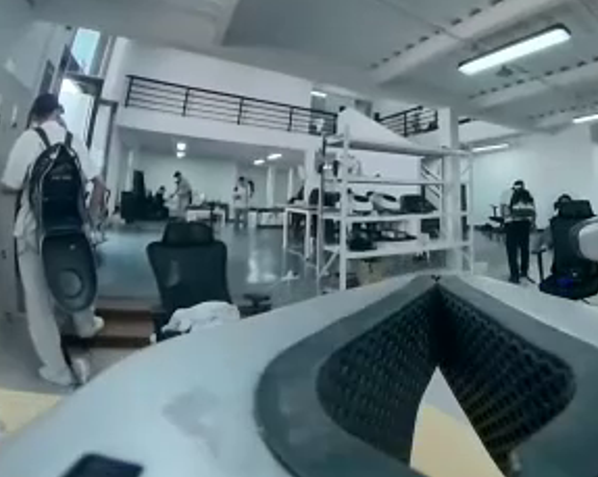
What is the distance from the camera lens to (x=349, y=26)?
2547mm

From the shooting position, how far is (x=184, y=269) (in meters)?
2.205

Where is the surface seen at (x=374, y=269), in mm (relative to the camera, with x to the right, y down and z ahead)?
(755, 346, 3375)

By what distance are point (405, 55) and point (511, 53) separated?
1.250m

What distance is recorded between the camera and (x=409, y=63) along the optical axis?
284.3 cm

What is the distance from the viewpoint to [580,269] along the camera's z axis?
2.014 m

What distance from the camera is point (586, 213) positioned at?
207.9 centimetres

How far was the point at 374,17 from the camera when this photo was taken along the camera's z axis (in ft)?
7.625

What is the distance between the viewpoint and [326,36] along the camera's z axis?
111.48 inches

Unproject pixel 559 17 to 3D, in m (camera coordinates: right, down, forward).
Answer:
(2.177, -1.841, 1.607)

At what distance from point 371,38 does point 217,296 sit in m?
2.685

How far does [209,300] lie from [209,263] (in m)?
0.239

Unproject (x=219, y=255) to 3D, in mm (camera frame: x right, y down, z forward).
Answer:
(-532, 121, 2339)

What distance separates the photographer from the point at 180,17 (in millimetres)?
2704

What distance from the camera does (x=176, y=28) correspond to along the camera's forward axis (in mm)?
2735
